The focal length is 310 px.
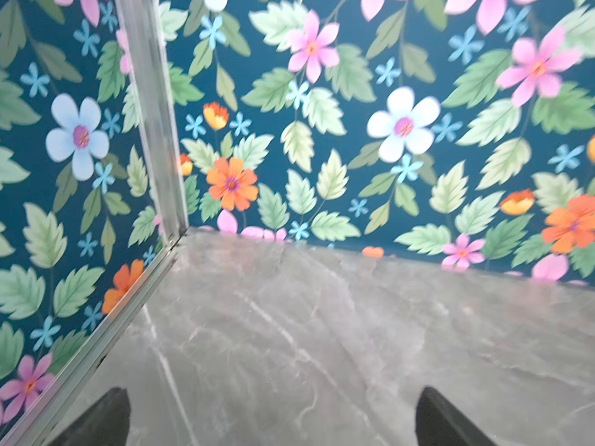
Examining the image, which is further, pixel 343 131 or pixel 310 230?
pixel 310 230

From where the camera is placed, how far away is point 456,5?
0.361 metres

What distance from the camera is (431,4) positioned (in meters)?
0.363

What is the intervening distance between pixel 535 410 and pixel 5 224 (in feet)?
1.720

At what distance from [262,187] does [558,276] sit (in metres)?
0.468

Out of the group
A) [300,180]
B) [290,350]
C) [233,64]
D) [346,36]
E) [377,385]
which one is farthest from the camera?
[300,180]

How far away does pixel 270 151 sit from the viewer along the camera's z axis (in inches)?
18.38

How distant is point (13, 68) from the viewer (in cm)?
26.1

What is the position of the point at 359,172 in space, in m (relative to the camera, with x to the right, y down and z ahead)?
(0.089, -0.069, 0.463)

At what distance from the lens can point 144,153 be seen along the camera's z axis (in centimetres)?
46.1

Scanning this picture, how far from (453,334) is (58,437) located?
389 mm

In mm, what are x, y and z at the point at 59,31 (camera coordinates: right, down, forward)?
(-246, -186, 303)

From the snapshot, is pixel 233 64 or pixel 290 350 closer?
pixel 290 350

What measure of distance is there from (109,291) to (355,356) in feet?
1.120

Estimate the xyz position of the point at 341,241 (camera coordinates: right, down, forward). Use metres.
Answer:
(0.071, 0.030, 0.519)

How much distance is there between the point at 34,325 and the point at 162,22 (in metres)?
0.382

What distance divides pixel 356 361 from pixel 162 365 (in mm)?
203

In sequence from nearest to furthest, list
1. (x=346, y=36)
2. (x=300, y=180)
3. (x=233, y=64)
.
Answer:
(x=346, y=36), (x=233, y=64), (x=300, y=180)

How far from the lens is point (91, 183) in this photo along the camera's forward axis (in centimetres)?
36.5

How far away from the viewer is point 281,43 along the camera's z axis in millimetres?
399

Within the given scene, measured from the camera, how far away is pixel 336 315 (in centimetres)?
37.9

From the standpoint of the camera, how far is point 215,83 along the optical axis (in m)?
0.432

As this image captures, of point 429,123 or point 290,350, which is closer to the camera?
point 290,350
